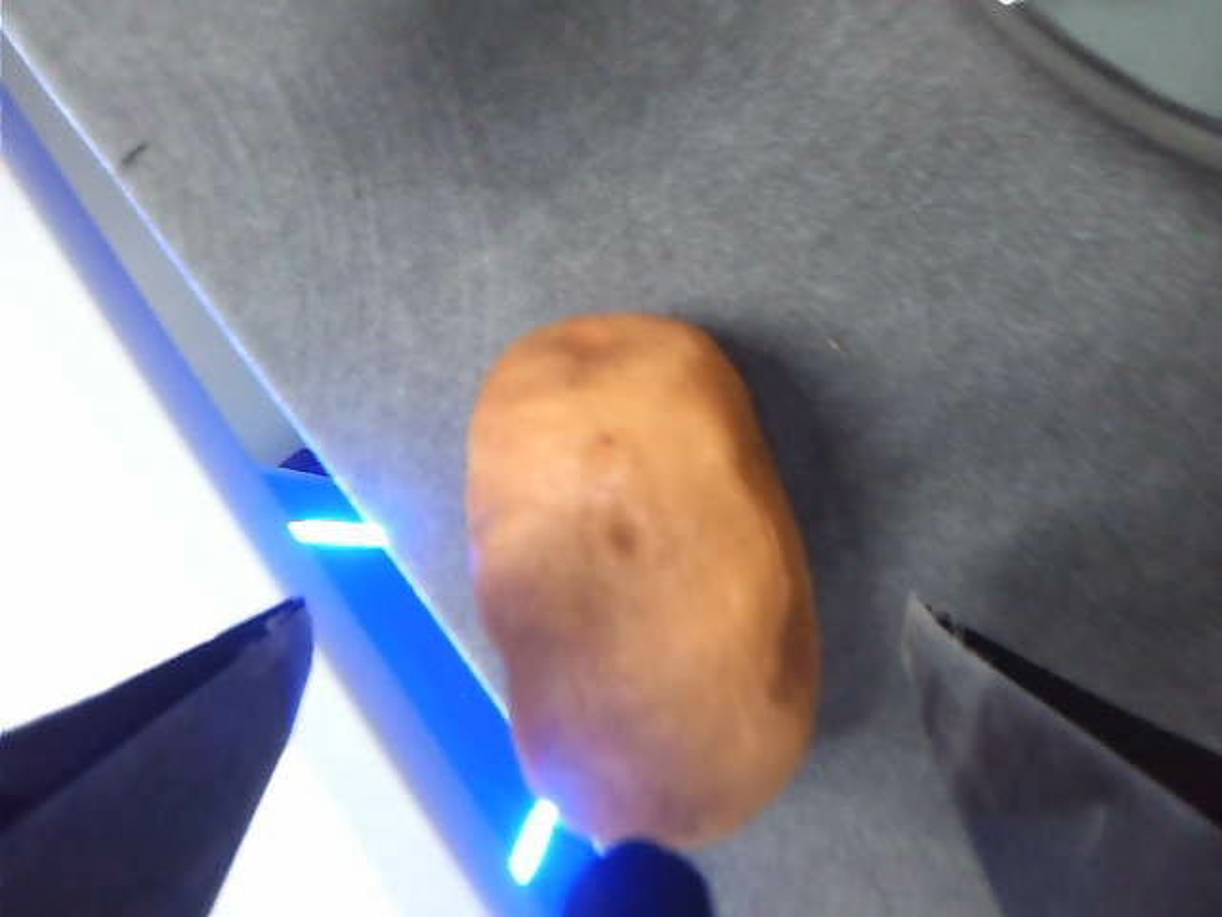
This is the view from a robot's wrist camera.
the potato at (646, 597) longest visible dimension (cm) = 9.3
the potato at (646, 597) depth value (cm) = 13.7
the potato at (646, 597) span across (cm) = 5.7
